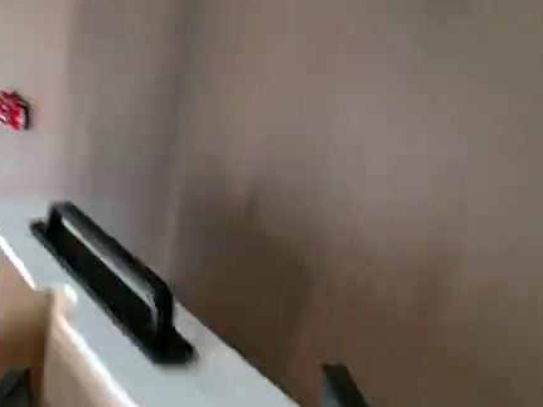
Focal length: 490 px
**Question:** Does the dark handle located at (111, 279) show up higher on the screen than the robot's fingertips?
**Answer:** Yes.

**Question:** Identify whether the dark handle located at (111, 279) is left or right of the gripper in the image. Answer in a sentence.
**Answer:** To grasp the dark handle located at (111, 279), the jaws have to slide left.

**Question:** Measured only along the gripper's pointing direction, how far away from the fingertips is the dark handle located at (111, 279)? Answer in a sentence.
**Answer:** Along the tool axis, the dark handle located at (111, 279) sits beyond the tool tip by 0.164 meters.

